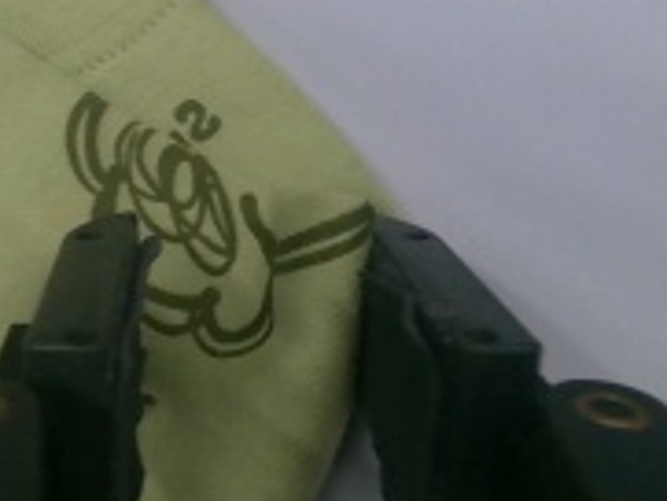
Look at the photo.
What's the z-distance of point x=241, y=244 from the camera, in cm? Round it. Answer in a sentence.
The z-distance from the camera to point x=241, y=244 is 8 centimeters.
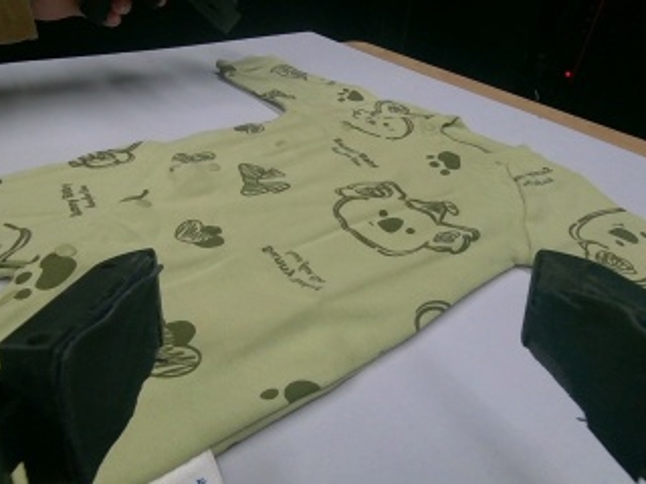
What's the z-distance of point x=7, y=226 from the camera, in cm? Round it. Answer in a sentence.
The z-distance from the camera to point x=7, y=226 is 24 centimeters.
